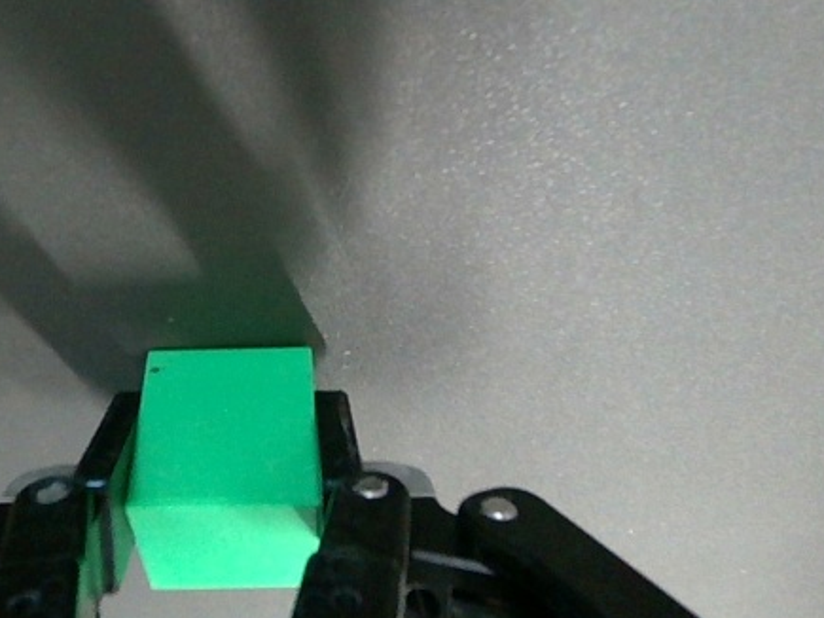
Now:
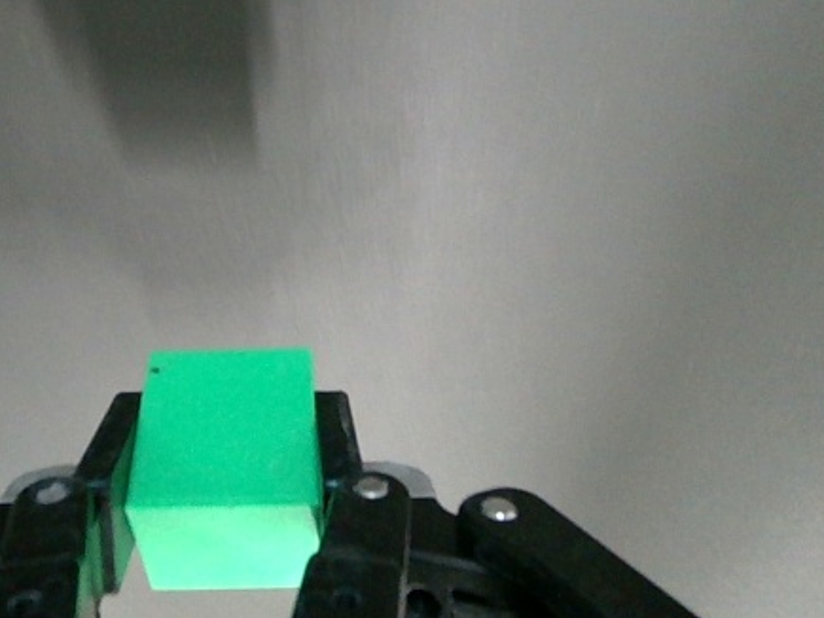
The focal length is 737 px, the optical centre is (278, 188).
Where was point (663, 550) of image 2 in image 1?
out of view
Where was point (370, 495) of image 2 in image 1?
on the gripper
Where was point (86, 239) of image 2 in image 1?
hidden
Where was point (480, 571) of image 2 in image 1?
on the gripper
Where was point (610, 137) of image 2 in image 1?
out of view
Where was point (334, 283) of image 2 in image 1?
[730, 600]
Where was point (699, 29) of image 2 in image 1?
out of view
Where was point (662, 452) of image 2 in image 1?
out of view
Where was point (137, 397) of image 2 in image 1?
on the gripper
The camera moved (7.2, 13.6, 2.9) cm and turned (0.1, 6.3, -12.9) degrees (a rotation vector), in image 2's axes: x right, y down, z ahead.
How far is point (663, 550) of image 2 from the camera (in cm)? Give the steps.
Match in image 1: out of view, so can't triangulate
Depth ≈ 32.9 cm
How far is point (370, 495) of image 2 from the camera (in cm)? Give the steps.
Match in image 1: it moves with the camera, so can't triangulate
Depth ≈ 11.5 cm
